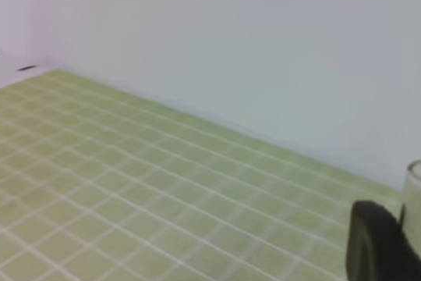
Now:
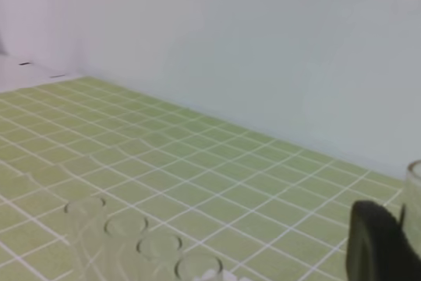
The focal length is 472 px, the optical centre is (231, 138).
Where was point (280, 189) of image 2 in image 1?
[248, 195]
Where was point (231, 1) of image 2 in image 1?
[193, 7]
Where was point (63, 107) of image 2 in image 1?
[38, 111]
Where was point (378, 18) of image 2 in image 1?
[331, 32]
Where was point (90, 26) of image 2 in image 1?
[56, 19]
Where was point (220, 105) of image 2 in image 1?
[190, 102]
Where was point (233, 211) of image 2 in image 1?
[207, 224]
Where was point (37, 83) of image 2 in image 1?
[8, 80]
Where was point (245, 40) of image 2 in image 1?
[210, 44]
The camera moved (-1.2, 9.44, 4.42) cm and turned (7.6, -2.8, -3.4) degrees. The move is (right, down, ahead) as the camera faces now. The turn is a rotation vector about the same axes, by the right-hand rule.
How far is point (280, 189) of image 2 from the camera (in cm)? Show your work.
Same point in image 1: (248, 195)
Lens distortion: small
Without the rotation = (248, 195) rotated by (-7.6, 2.8, 3.4) degrees = (266, 262)
Disparity in y = 262 - 189 = 73 px
Pixels from centre = 262 - 138 = 124 px
Depth = (focal length * move down - pixels from centre * move ahead) / disparity = (472 * 9.44 - 124 * 4.42) / 73 = (4455.68 - 548.08) / 73 = 3907.6 / 73 = 53.5 cm
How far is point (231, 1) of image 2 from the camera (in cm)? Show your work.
Same point in image 1: (193, 7)
Lens distortion: small
Without the rotation = (193, 7) rotated by (-7.6, 2.8, 3.4) degrees = (223, 71)
Disparity in y = 71 - 1 = 70 px
Pixels from centre = 71 - 138 = -67 px
Depth = (focal length * move down - pixels from centre * move ahead) / disparity = (472 * 9.44 - (-67) * 4.42) / 70 = (4455.68 - (-296.14)) / 70 = 4751.82 / 70 = 67.9 cm
